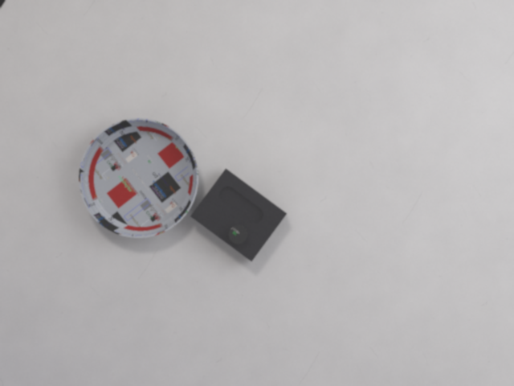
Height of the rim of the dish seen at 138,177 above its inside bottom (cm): 2.4
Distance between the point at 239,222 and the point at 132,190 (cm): 13.4
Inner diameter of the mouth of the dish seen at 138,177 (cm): 13.4
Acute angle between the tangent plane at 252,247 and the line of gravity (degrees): 90
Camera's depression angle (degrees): 88
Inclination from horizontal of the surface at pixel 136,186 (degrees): 0
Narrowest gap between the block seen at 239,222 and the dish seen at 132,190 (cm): 0.5
